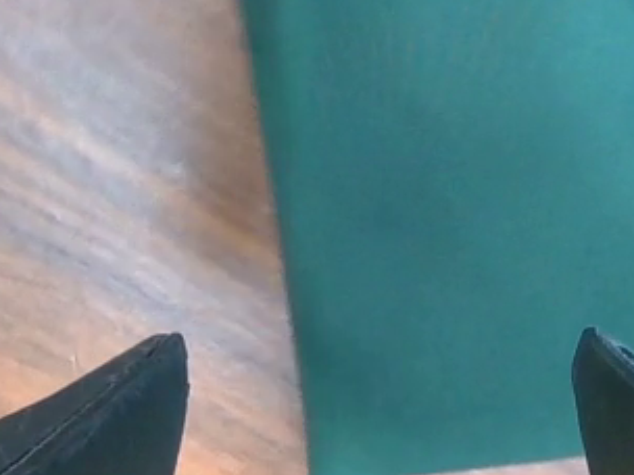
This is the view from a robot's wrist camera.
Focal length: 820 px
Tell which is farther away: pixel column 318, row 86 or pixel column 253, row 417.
Pixel column 253, row 417
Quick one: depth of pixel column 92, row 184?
Roughly 20.7 cm
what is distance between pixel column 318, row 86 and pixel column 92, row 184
Roughly 6.1 cm
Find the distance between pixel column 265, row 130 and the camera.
Roughly 20.0 cm
